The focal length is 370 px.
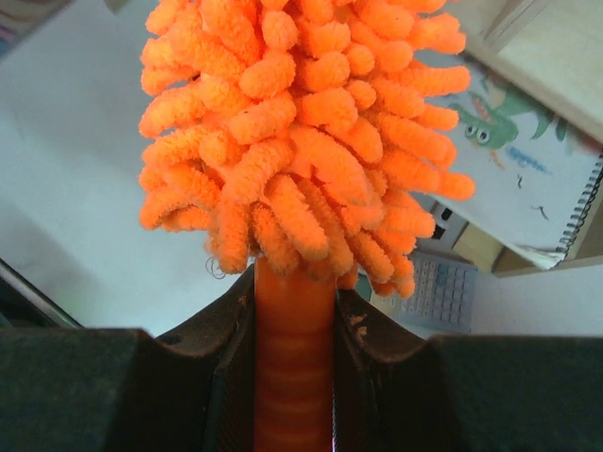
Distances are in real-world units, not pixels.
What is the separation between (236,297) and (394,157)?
0.057m

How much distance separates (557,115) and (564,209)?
0.293ft

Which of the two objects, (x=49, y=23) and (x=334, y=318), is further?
(x=49, y=23)

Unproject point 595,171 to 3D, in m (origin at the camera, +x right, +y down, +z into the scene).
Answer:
(0.263, -0.052, 0.329)

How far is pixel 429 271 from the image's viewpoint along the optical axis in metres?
0.424

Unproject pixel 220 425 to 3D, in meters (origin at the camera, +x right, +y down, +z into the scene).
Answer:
(-0.013, 0.032, 0.062)

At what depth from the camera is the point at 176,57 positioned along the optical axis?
85mm

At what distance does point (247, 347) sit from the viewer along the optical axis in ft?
0.295

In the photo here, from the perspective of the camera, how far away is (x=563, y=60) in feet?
0.704

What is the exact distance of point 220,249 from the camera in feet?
0.287

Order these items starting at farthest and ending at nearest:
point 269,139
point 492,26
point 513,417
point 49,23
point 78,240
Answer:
point 49,23 → point 78,240 → point 492,26 → point 269,139 → point 513,417

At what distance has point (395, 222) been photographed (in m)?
0.100

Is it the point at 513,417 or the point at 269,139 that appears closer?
the point at 513,417

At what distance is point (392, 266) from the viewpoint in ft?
0.342

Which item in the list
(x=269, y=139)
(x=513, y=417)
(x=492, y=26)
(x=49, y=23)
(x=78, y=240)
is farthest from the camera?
(x=49, y=23)

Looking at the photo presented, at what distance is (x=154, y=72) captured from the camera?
0.317 ft

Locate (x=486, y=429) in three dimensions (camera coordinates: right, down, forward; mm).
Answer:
(16, 18, 33)

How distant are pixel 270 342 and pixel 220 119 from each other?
0.196 feet

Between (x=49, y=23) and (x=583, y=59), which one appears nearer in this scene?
(x=583, y=59)

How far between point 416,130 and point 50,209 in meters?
0.431

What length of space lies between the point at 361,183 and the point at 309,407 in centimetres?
6.4

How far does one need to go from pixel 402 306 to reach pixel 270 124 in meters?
0.366

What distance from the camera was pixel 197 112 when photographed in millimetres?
89
